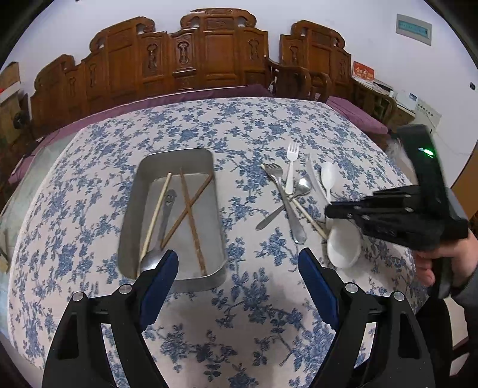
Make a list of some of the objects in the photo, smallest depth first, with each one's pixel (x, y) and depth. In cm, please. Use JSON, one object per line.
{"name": "metal spoon", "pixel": [150, 261], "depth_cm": 21.2}
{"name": "wooden chopstick", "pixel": [201, 259], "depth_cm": 22.5}
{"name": "metal spoon", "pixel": [303, 186], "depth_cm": 30.6}
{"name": "gray metal tray", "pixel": [196, 164], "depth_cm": 31.1}
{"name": "white plastic knife", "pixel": [316, 185], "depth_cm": 32.4}
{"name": "metal fork", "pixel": [274, 171], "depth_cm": 32.6}
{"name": "white plastic fork", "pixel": [292, 151], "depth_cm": 39.0}
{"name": "purple seat cushion", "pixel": [367, 124], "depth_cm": 86.1}
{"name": "purple seat cushion", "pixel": [254, 90], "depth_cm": 103.4}

